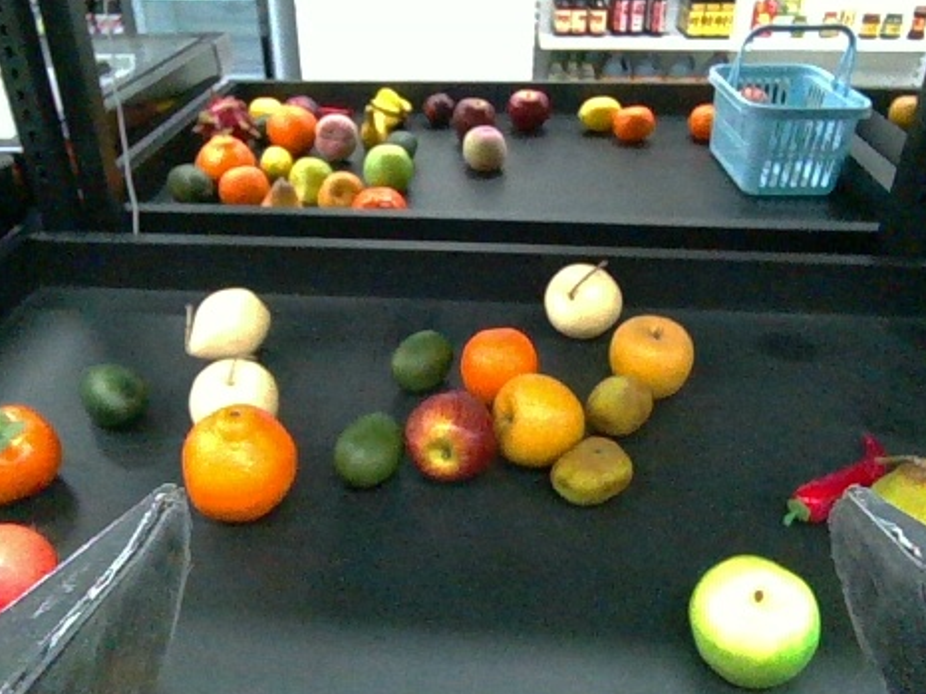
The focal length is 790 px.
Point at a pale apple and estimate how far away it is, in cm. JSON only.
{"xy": [754, 609], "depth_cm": 53.0}
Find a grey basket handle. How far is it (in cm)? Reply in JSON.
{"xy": [843, 76], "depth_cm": 145.4}
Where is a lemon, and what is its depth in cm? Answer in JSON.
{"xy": [601, 110], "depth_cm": 166.3}
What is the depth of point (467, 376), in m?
0.810
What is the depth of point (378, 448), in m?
0.703
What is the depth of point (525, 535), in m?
0.666
